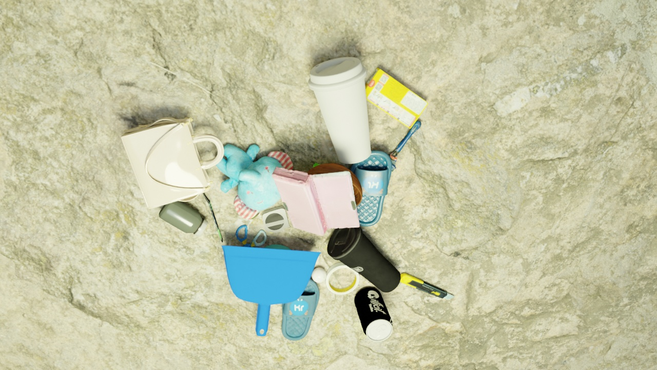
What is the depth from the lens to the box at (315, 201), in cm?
109.6
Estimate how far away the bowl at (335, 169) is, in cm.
110.6
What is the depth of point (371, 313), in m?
1.234
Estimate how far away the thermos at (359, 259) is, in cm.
123.9
